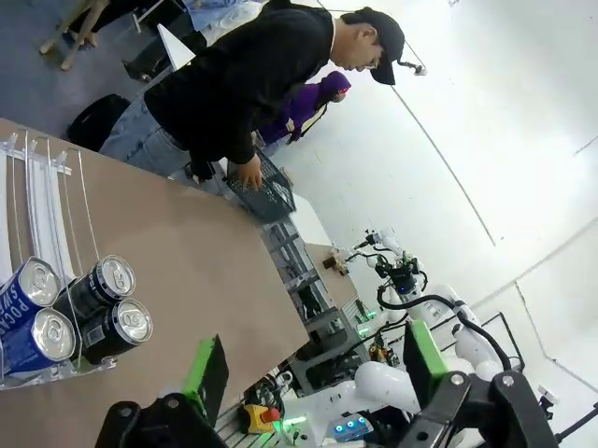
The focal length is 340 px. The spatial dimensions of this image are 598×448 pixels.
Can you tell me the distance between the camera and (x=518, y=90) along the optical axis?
3.939 meters

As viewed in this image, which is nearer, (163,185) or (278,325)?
(163,185)

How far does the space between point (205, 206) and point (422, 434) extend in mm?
1011

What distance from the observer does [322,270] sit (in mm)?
2794

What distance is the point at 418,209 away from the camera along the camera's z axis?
4.461 m

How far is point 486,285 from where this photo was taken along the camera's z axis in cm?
411.1

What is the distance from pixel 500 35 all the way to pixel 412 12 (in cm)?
148.7

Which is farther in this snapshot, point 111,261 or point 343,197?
point 343,197

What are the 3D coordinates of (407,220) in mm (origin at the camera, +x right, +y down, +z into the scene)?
(1406, -288, 4502)

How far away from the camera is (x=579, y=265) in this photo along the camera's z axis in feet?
11.847

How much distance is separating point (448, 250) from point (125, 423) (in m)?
4.680

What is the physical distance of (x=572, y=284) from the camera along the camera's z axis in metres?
3.645

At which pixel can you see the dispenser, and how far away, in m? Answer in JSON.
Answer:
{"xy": [42, 201], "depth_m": 0.432}

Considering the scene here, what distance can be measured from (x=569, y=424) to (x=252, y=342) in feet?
11.422

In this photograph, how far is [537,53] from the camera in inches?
142.58

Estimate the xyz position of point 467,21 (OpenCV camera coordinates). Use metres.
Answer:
(2.564, -3.485, 4.124)

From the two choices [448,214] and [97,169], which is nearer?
[97,169]

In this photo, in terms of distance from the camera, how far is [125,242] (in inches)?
23.73
